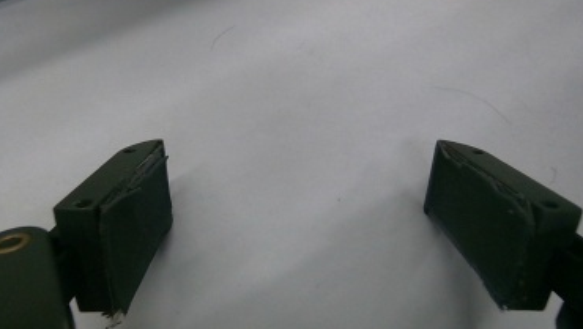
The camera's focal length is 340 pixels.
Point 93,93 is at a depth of 11.5cm.
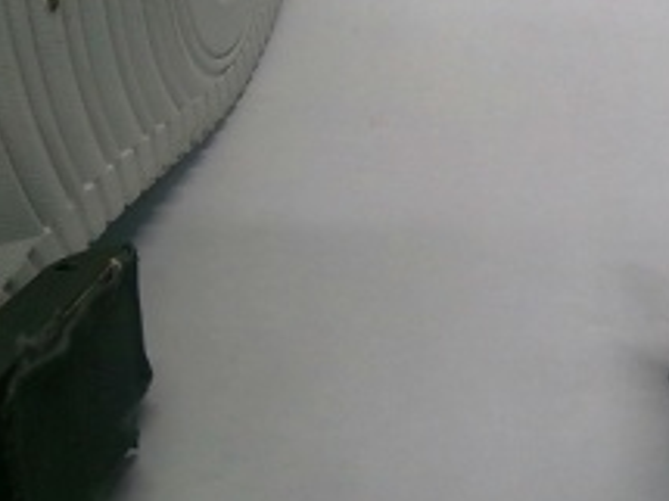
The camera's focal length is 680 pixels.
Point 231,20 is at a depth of 13.6cm.
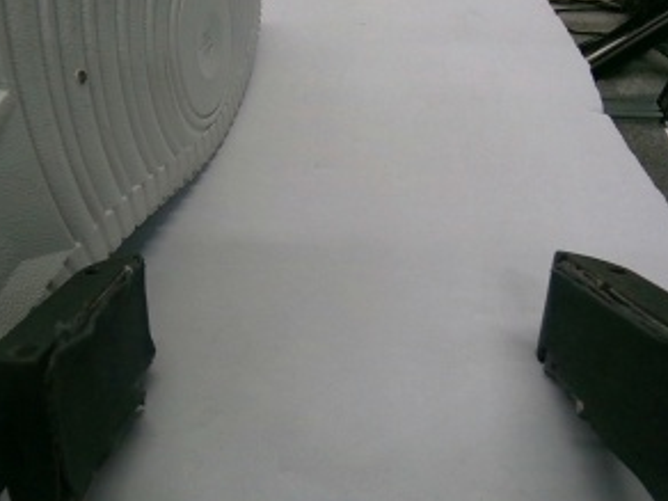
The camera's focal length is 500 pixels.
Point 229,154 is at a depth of 14.7cm.
